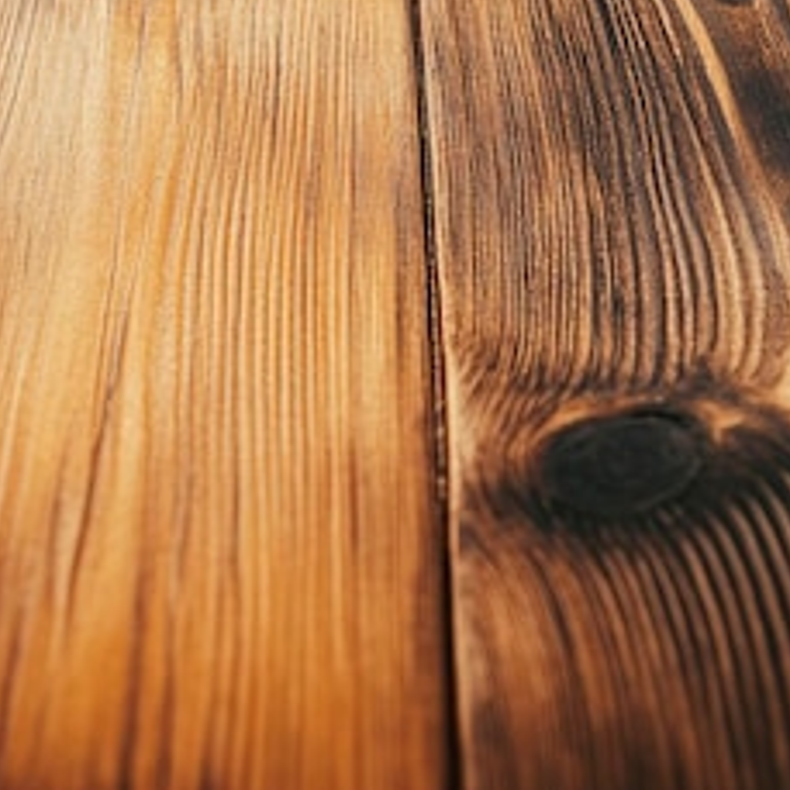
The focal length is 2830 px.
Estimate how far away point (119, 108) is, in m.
0.498
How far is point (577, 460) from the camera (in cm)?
40.9
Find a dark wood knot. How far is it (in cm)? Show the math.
Location: (622, 463)
Opposite edges: (539, 481), (708, 443)
Apparent span = √((708 - 539)² + (481 - 443)²) = 173 px
Physical span ≈ 2.5 cm
Depth = focal length × physical span / apparent span = 2830 × 2.5 / 173 = 40.9 cm
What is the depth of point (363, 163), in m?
0.481
